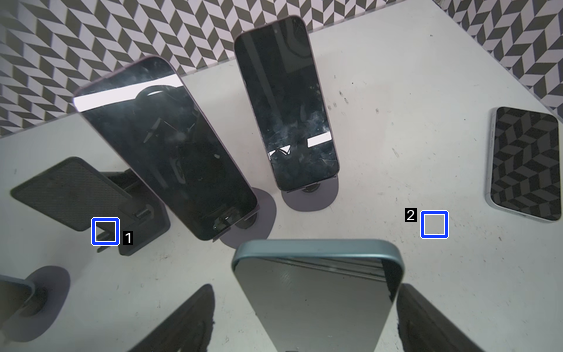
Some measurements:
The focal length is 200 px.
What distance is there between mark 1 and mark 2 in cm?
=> 40.5 cm
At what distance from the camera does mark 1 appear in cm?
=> 24.4 cm
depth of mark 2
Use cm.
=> 23.4 cm
